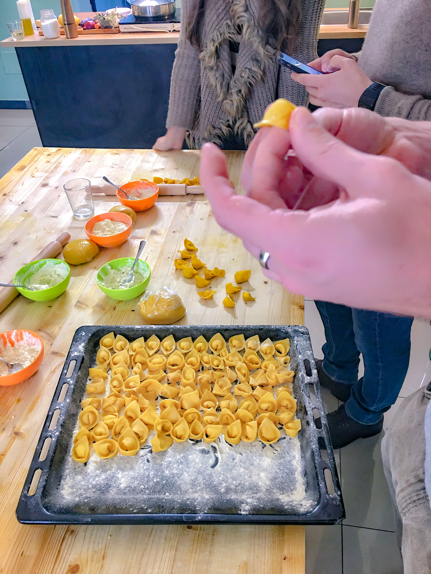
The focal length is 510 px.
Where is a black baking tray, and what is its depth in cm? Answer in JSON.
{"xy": [168, 501], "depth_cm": 80.4}
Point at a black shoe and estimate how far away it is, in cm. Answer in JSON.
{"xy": [347, 428], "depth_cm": 133.7}
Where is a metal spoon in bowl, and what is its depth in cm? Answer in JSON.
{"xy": [131, 274], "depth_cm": 116.2}
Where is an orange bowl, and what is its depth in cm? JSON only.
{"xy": [109, 238], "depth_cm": 124.2}
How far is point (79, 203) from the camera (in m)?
1.377
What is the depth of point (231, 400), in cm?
93.8
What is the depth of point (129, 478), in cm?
84.0
